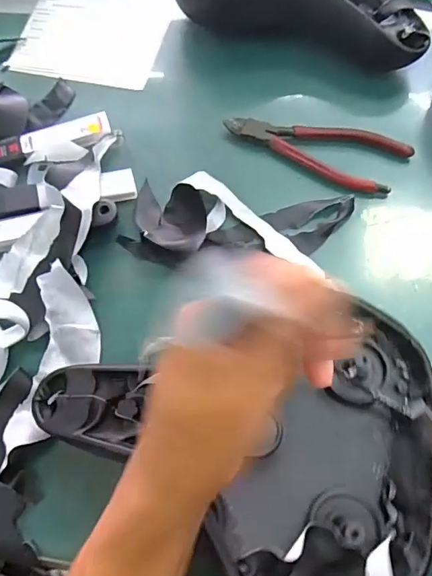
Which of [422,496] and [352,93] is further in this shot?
[352,93]

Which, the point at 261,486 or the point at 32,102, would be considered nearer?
the point at 261,486

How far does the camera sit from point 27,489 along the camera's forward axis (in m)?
0.308

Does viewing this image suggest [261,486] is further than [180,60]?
No

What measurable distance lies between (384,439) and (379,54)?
33.6cm

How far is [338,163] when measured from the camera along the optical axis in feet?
1.332

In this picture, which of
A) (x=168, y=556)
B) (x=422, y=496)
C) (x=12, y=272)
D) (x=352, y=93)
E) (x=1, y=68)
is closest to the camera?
(x=168, y=556)

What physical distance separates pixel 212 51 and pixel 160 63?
0.054 m

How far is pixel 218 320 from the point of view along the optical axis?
16.1cm

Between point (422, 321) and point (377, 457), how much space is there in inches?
4.79

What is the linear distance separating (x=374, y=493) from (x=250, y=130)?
0.994 feet

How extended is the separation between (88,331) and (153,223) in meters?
0.102

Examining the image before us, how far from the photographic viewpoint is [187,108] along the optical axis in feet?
1.440

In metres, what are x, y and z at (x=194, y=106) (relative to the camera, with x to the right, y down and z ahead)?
(-0.020, -0.173, 0.440)

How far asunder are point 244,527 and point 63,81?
43.1cm

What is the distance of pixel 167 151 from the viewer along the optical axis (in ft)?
1.378

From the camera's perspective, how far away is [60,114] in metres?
0.442

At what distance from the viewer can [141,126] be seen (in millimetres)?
434

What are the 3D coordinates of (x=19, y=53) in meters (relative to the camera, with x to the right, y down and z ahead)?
(-0.205, -0.245, 0.485)

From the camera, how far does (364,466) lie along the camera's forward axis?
272 millimetres

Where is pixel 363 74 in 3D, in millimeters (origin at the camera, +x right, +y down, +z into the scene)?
(139, -201, 433)

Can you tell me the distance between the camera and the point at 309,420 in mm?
280

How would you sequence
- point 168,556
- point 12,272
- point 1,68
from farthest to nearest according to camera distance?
point 1,68, point 12,272, point 168,556
